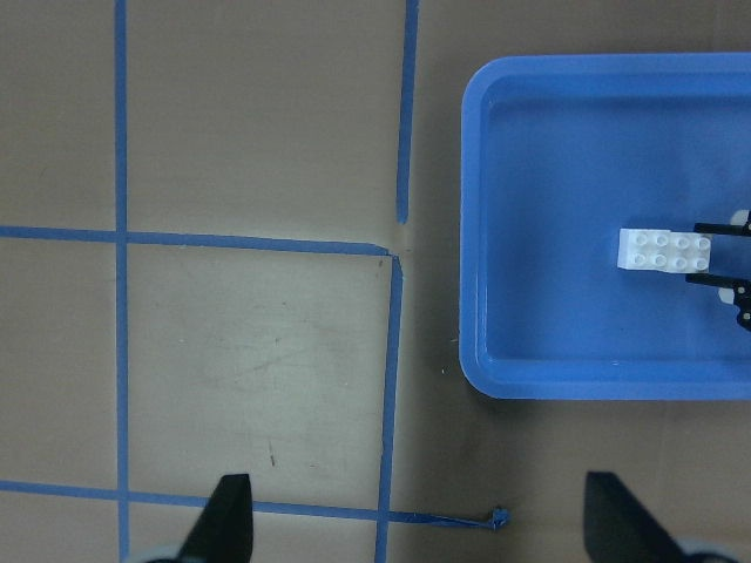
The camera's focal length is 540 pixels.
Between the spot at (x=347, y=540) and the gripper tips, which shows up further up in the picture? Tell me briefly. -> The gripper tips are further up in the picture.
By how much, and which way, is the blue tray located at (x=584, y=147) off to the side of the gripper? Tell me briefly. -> That's 15.5 cm to the right.
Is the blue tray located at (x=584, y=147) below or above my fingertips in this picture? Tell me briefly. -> In the picture, the blue tray located at (x=584, y=147) is above the fingertips.
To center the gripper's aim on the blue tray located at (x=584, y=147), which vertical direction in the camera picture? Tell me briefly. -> Direction: up.
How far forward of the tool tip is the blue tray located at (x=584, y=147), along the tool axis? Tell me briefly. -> 29.7 cm.
